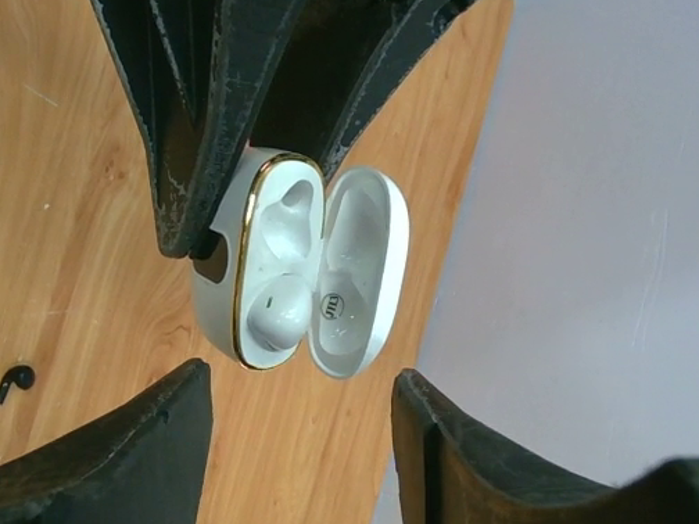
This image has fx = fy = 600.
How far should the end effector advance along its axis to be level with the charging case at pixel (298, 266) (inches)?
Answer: 0.6in
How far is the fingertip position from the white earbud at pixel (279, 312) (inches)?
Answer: 0.8in
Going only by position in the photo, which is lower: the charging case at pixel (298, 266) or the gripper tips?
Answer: the gripper tips
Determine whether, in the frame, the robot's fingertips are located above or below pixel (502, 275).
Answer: below
